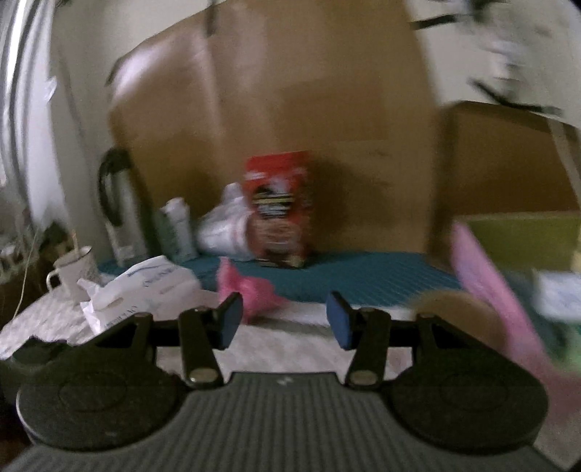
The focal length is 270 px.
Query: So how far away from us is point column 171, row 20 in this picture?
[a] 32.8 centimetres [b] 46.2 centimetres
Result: [b] 46.2 centimetres
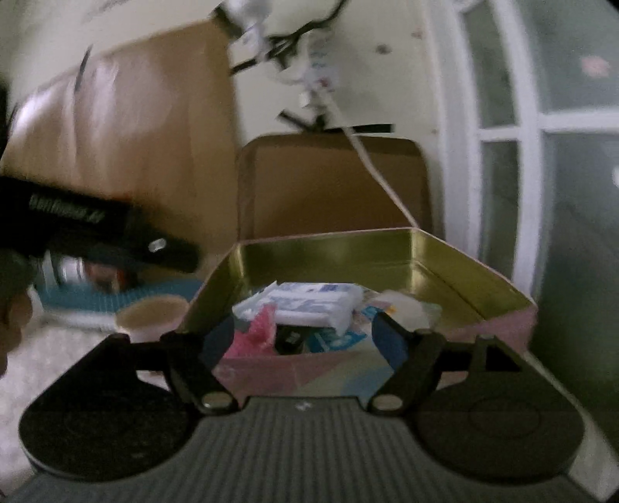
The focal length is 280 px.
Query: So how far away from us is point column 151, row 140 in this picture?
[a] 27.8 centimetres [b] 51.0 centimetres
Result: [b] 51.0 centimetres
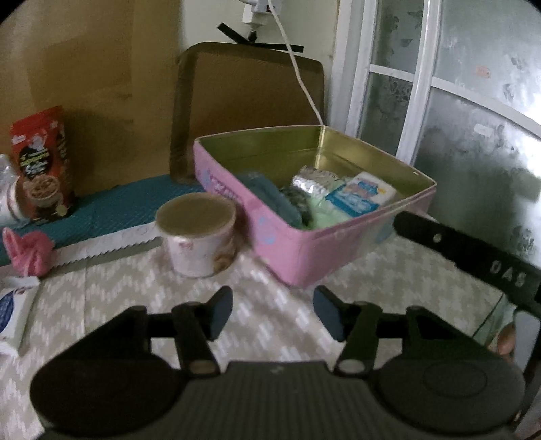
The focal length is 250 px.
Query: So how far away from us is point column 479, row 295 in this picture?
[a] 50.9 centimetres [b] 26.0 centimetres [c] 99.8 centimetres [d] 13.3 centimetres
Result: [b] 26.0 centimetres
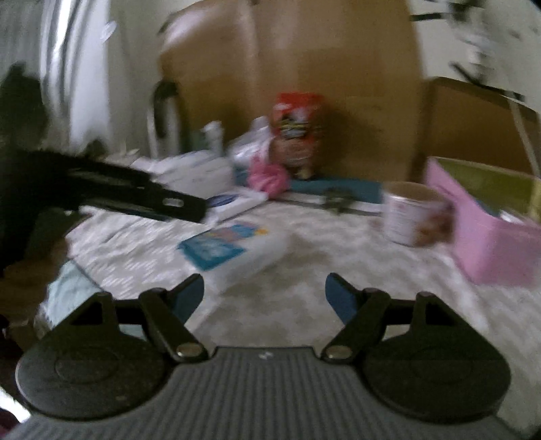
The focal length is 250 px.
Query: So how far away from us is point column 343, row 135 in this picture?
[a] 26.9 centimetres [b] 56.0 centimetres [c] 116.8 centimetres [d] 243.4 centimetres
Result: [b] 56.0 centimetres
